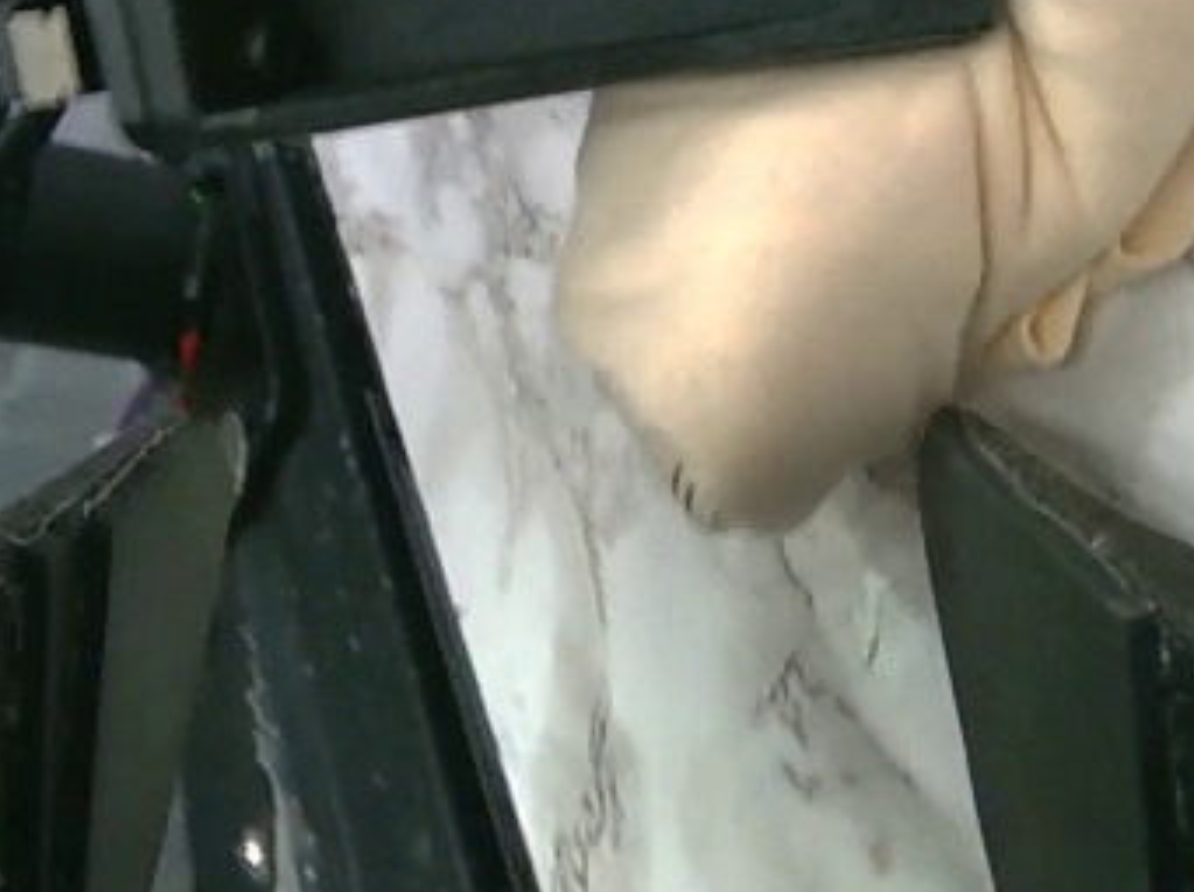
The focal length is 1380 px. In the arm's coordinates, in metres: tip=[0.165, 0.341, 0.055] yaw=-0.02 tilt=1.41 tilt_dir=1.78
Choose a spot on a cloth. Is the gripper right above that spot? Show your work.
Cloth: pixel (807, 257)
Going straight down, the gripper lands at: (879, 505)
Offset right in the image ≈ 0.032 m, ignoring height (the point only appears left of the landing spot because of the viewpoint)
Offset up in the image ≈ 0.012 m
Image right, in the arm's axes = (cos(yaw), sin(yaw)) = (cos(-0.02), sin(-0.02)) = (1.000, -0.020)
Image up, in the arm's axes = (-sin(yaw), cos(yaw)) = (0.020, 1.000)
Move = offset right * image right + offset up * image up = 0.032 * (1.000, -0.020) + 0.012 * (0.020, 1.000) = (0.032, 0.011) m
New position = tip + move = (0.165, 0.341) + (0.032, 0.011) = (0.197, 0.352) m
Length of the move = sqrt(0.032^2 + 0.011^2) = 0.034 m
Lined up (within 0.02 m)? 0.034 >= 0.02, so no
